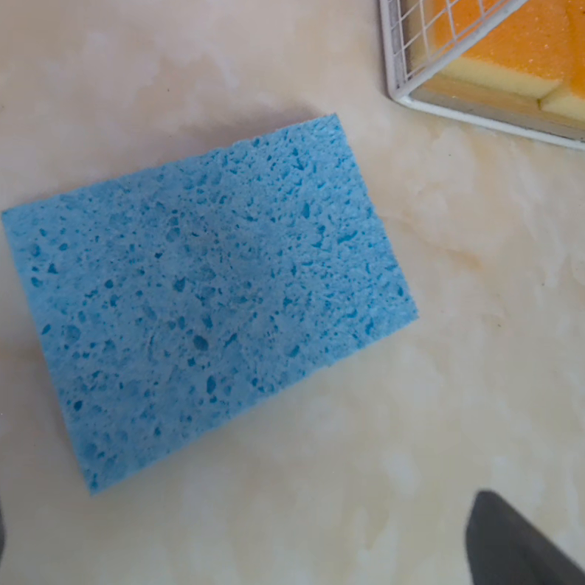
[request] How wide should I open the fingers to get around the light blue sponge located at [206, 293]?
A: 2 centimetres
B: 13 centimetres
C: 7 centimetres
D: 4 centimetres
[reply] C
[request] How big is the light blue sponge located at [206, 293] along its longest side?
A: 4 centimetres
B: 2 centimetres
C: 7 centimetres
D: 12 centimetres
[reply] D
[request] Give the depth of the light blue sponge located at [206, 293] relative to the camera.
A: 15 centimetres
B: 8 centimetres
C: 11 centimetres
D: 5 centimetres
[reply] A
